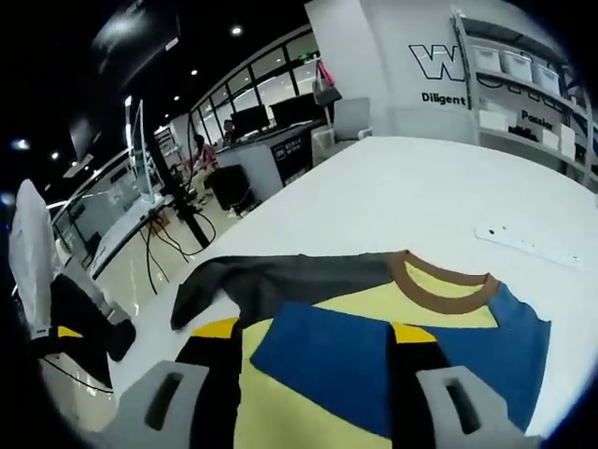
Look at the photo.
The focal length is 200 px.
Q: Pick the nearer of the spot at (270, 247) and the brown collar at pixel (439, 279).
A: The nearer one is the brown collar at pixel (439, 279).
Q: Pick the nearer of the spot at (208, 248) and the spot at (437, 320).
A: The nearer one is the spot at (437, 320).
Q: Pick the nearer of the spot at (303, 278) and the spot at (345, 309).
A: The nearer one is the spot at (345, 309).
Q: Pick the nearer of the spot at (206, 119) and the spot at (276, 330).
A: The nearer one is the spot at (276, 330).
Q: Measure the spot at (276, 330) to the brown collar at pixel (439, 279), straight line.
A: Around 7.6 in, point to point.
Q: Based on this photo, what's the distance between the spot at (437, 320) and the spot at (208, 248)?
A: Roughly 16.3 in.
